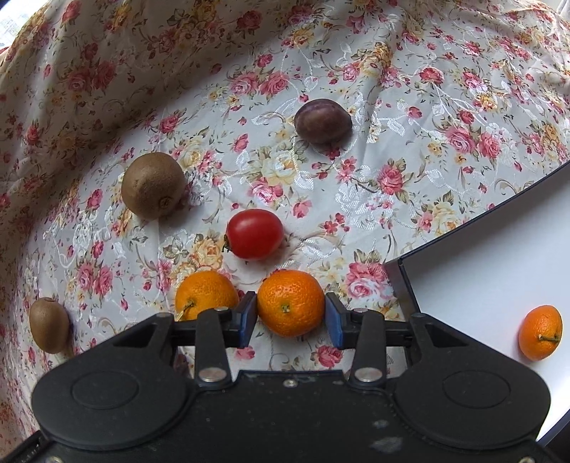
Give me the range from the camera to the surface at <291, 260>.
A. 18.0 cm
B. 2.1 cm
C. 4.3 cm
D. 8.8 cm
A. 18.0 cm
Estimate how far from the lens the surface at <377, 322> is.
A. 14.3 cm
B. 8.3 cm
B. 8.3 cm
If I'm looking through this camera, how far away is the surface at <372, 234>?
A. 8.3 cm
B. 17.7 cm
B. 17.7 cm
